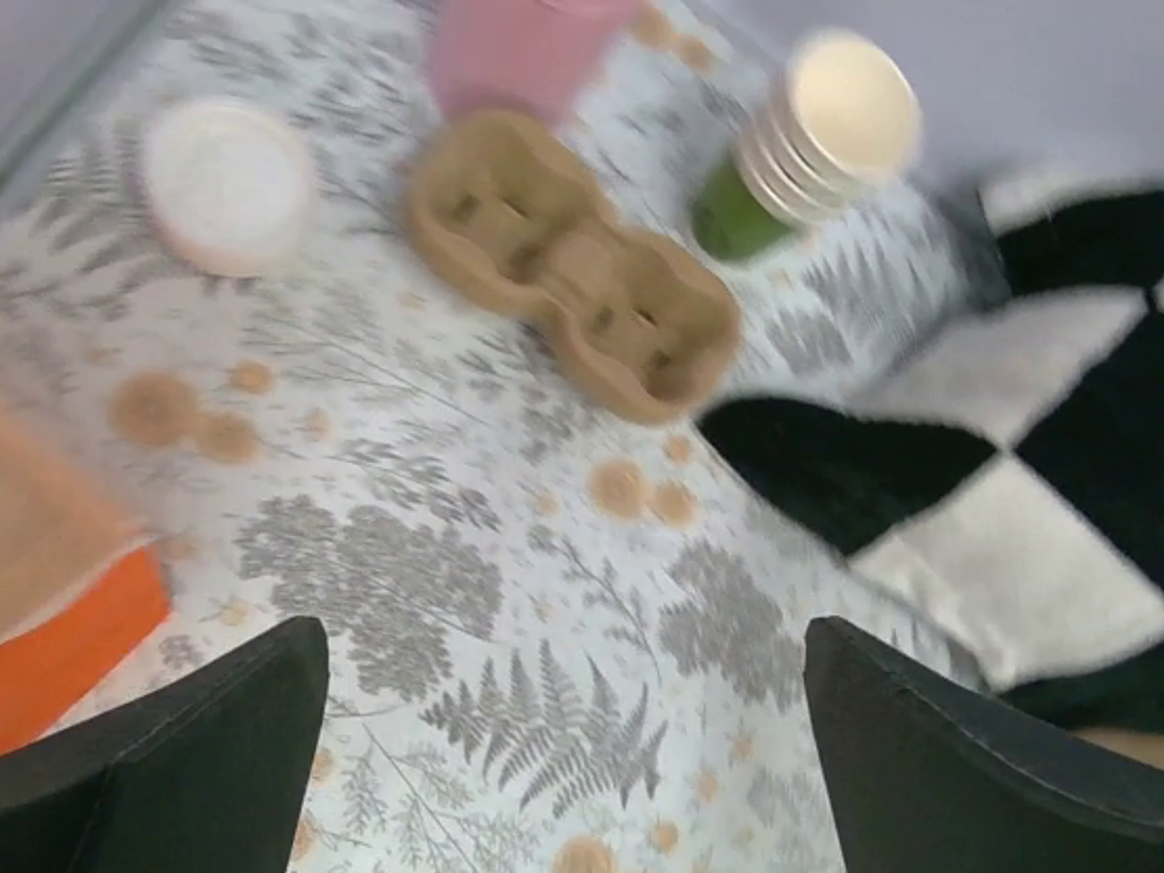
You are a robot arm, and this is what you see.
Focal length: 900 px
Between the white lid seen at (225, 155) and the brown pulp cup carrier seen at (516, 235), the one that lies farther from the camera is the brown pulp cup carrier.
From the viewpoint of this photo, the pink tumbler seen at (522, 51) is 51.3 centimetres away.
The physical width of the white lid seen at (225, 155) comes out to 8.7 centimetres.
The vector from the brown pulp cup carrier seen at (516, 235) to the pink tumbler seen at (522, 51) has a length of 10.4 centimetres.
